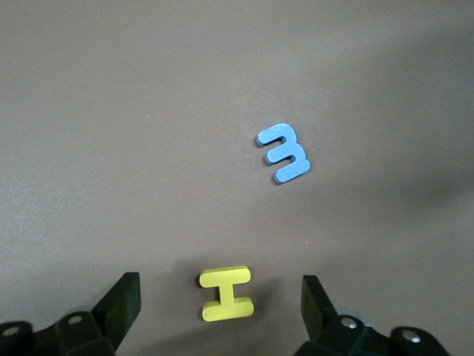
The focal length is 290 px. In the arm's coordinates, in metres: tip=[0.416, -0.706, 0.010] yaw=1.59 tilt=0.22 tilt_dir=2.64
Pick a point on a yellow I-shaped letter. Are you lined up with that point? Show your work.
Yellow I-shaped letter: at (227, 308)
Spot straight below the gripper: (220, 284)
Error right in the picture ~ 0.004 m
Error up in the picture ~ -0.014 m
Picture right, in the arm's axes = (cos(yaw), sin(yaw)) = (cos(1.59), sin(1.59)) = (-0.019, 1.000)
Picture up, in the arm's axes = (-sin(yaw), cos(yaw)) = (-1.000, -0.019)
Move = error right * picture right + error up * picture up = 0.004 * (-0.019, 1.000) + (-0.014) * (-1.000, -0.019) = (0.014, 0.004) m
Target = tip + move = (0.416, -0.706) + (0.014, 0.004) = (0.430, -0.702) m
Distance to move = sqrt(0.014**2 + 0.004**2) = 0.015 m
Lined up (within 0.02 m)? 0.015 < 0.02, so yes
